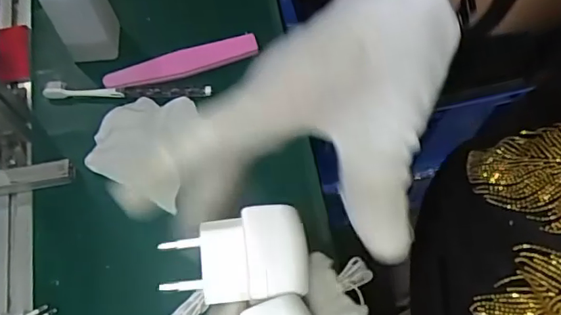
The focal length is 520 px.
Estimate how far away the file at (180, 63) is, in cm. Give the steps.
Edge pixels: (104, 86), (256, 42)
True size across the view ≈ 18.1 cm
Size in pixels = √((256 - 104)² + (86 - 42)²) = 158 px
Distance from the camera = focal length · true size / size in pixels = 520 · 18.1 / 158 = 59.6 cm
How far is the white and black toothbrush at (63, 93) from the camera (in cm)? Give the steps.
Edge pixels: (42, 90), (212, 90)
True size across the view ≈ 18.8 cm
Size in pixels = 212 - 42 = 170 px
Distance from the camera = focal length · true size / size in pixels = 520 · 18.8 / 170 = 57.5 cm
